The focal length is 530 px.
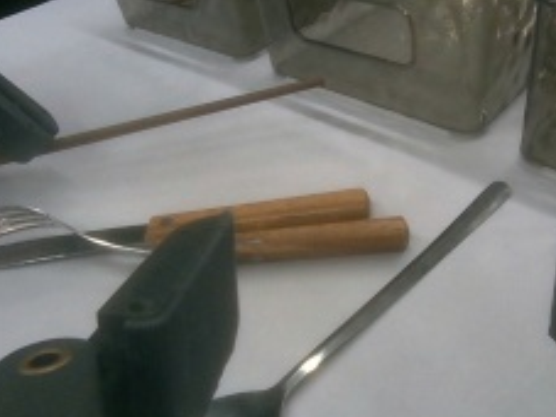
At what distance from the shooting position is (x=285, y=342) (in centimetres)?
19.3

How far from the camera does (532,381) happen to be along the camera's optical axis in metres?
0.161

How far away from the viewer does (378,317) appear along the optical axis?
0.192 m

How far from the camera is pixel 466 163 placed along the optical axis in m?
0.245

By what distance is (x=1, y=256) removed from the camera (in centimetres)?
25.9

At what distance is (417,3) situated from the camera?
9.07 inches

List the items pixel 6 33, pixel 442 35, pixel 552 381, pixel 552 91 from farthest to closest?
pixel 6 33 > pixel 442 35 > pixel 552 91 > pixel 552 381

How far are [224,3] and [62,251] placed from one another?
187 millimetres

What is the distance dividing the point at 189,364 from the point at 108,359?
11mm

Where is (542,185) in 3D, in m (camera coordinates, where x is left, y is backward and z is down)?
(-0.118, -0.225, -0.010)

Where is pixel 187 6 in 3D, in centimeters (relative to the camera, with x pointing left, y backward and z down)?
(6.0, -37.4, -13.8)

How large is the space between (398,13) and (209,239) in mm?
194

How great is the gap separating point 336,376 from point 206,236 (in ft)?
0.354

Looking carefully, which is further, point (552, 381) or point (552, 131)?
point (552, 131)

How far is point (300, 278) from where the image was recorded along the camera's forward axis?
21.5 cm

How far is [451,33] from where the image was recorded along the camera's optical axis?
0.227 metres

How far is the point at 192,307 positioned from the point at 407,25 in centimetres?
20.9

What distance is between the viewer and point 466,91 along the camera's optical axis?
0.241 metres

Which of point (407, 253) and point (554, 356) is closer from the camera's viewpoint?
point (554, 356)

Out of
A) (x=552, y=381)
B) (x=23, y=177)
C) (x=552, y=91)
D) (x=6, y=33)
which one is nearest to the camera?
(x=552, y=381)

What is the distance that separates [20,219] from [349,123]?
0.168 m

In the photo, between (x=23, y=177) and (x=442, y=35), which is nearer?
(x=442, y=35)

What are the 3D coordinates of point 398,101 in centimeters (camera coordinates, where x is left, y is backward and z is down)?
(-6.4, -27.8, -5.7)
